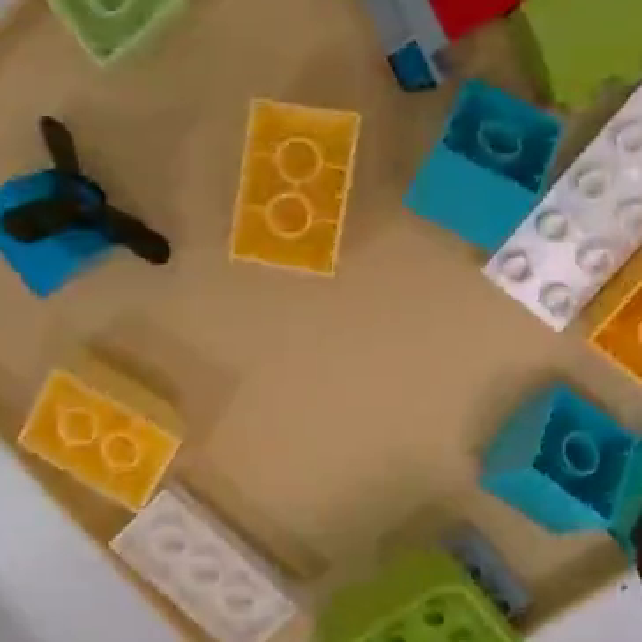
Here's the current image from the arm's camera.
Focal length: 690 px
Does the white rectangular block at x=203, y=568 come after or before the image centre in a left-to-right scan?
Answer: Before.
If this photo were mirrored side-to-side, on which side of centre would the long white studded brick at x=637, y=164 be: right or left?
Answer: Left.
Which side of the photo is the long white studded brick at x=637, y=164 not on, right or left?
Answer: Left.
